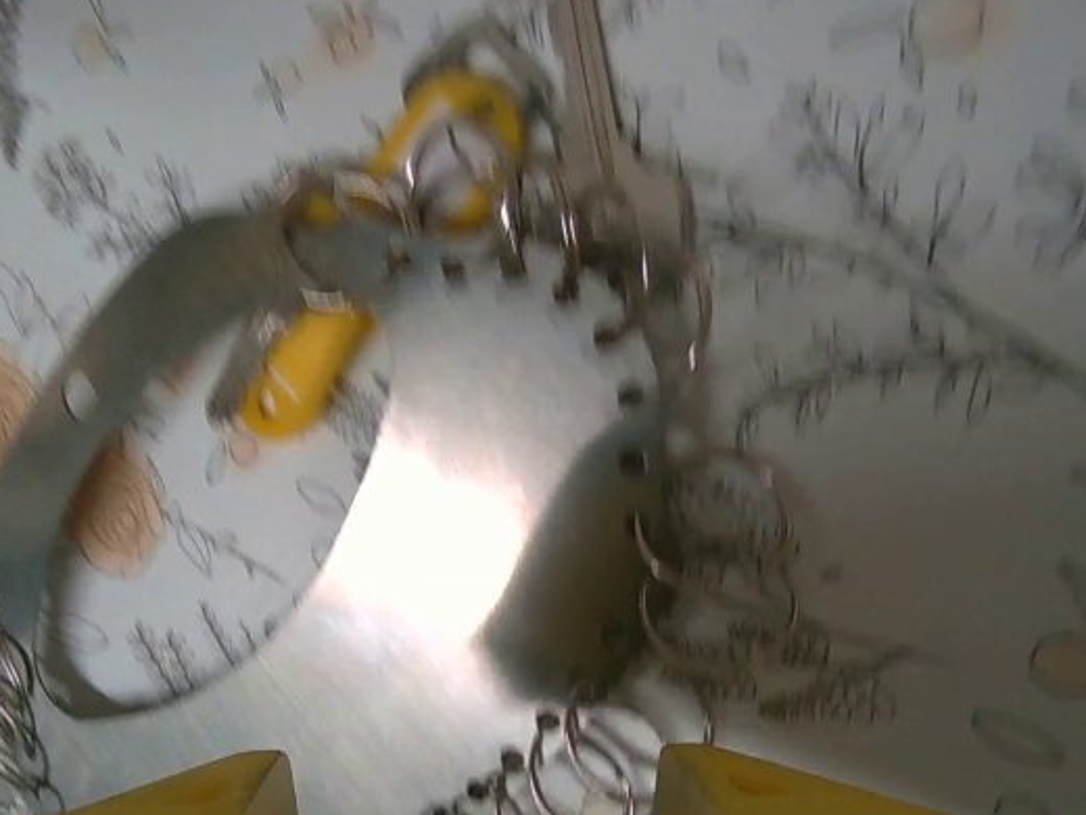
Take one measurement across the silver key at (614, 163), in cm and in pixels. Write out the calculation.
Real size ≈ 4.5 cm
Edges: (547, 16), (659, 259)
Apparent size = sqrt((659 - 547)^2 + (259 - 16)^2) = 268 px
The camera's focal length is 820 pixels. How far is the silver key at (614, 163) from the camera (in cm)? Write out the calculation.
Distance from the camera = focal length * real size / apparent size = 820 * 4.5 / 268 = 13.8 cm
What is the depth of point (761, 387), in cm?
12.3
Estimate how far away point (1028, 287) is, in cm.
10.9
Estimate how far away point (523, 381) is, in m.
0.13
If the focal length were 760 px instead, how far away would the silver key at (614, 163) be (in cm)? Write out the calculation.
Distance from the camera = focal length * real size / apparent size = 760 * 4.5 / 268 = 12.8 cm
